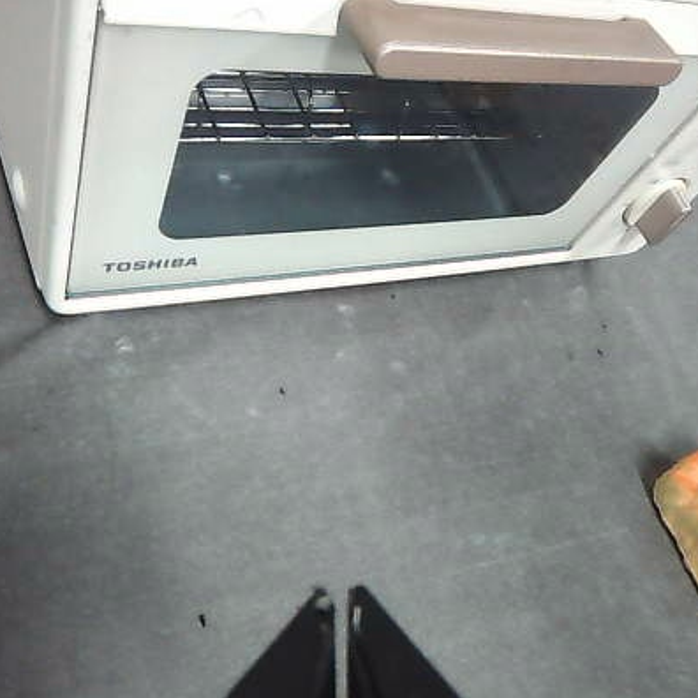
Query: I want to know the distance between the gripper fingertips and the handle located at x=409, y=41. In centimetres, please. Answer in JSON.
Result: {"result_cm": 17.8}
